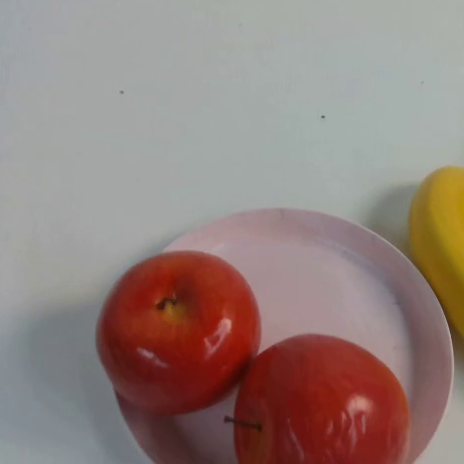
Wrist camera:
> To grasp the apple at [178, 335], what opening width is needed?
Options: 11.5 cm | 7.7 cm
7.7 cm
